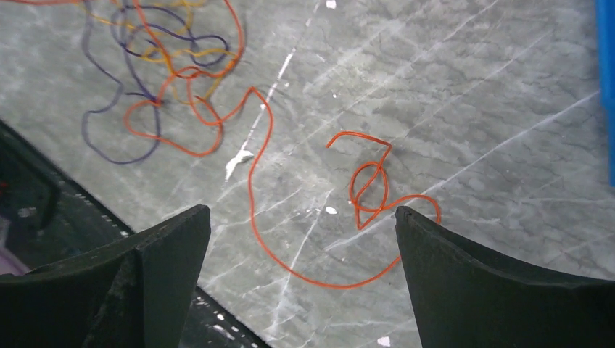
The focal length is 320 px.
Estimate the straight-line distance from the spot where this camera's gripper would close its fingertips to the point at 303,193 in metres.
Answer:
0.09

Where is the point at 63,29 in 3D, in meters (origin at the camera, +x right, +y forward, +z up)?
(-0.232, 0.289, 0.133)

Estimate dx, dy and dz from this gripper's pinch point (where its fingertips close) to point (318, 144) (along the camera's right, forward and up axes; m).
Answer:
(0.009, 0.079, 0.039)

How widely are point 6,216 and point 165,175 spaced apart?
22.7 cm

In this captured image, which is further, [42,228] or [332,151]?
[42,228]

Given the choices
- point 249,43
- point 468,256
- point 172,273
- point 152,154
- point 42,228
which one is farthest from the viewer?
point 42,228

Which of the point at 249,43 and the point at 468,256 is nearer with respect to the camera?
the point at 468,256

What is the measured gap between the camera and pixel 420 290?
11.3 cm

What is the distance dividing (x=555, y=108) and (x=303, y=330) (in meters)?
0.23

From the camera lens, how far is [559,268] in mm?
191

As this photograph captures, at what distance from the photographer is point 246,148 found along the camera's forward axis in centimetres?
24.7

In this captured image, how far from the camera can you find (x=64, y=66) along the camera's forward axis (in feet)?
0.97

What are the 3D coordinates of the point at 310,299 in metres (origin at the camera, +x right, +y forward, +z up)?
(-0.002, 0.249, -0.100)

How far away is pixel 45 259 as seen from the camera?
0.34 meters

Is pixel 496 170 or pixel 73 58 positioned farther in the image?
pixel 73 58

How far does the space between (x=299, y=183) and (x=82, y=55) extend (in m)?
0.24

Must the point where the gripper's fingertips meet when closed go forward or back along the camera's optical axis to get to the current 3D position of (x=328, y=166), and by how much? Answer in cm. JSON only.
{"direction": "forward", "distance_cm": 7.9}

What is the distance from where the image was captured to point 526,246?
19.5cm

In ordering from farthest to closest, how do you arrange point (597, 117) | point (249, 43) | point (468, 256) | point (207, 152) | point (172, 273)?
1. point (207, 152)
2. point (249, 43)
3. point (597, 117)
4. point (172, 273)
5. point (468, 256)

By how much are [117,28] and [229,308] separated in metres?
0.26

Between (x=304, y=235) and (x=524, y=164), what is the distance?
0.15 m

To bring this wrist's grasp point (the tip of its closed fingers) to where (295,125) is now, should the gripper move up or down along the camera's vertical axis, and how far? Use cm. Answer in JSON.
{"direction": "up", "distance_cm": 5.3}

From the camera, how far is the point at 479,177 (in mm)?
198

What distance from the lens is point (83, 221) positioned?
0.32 meters

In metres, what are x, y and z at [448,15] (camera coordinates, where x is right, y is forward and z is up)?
(0.082, 0.190, 0.096)

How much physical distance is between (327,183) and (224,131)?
0.306ft

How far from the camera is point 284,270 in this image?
0.25m
